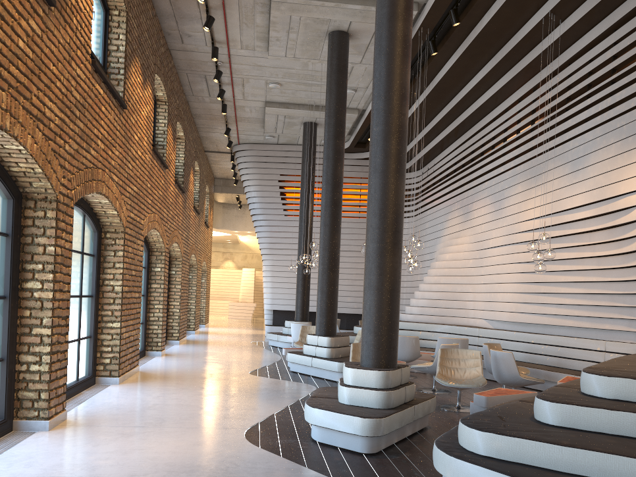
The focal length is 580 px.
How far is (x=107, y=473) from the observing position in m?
4.16

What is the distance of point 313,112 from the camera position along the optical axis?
15.0 metres

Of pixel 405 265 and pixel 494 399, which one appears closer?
pixel 494 399

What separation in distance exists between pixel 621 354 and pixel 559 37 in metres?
4.77

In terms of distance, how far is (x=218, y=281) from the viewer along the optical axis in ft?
120

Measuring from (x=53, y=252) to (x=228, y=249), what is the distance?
33741 mm

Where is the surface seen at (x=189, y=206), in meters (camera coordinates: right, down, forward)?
(-3.57, -0.86, 16.37)

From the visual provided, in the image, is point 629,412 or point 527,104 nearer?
point 629,412

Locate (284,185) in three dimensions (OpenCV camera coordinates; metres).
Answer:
(-1.08, -1.67, 18.74)

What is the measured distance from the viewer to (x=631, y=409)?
373 cm

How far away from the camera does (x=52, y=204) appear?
18.2 feet

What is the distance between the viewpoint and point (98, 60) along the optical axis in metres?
7.77

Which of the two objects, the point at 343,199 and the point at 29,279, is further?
the point at 343,199

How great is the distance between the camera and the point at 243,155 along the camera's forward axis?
1886cm

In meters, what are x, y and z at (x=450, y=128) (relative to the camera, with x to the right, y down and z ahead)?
(3.11, -2.56, 13.97)

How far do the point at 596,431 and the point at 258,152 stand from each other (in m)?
16.0

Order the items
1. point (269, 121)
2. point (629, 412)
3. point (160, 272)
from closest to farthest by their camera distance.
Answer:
point (629, 412)
point (160, 272)
point (269, 121)

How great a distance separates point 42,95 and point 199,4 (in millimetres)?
5613

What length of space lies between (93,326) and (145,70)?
4.24m

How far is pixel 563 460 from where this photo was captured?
340cm

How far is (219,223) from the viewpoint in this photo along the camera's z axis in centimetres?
3092

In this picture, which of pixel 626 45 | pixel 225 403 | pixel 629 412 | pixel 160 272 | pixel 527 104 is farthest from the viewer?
pixel 160 272

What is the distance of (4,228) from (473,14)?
7.64 metres
